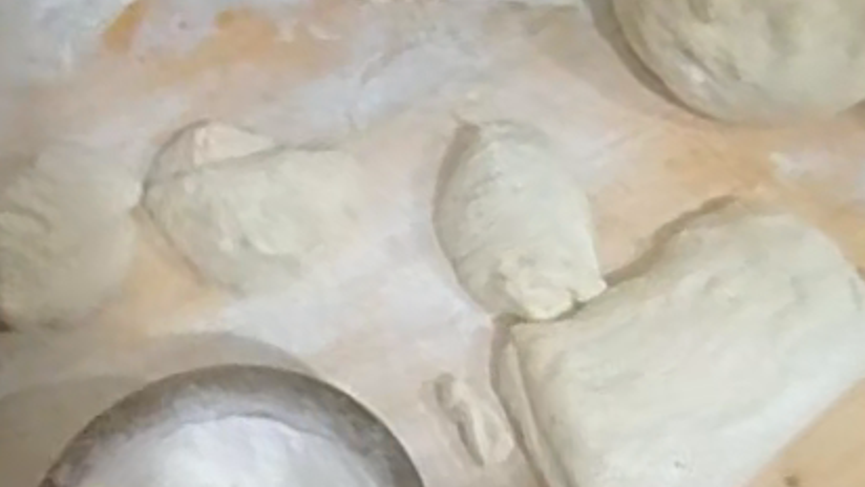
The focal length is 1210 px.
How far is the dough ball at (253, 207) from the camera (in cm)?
59.8
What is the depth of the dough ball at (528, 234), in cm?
59.6
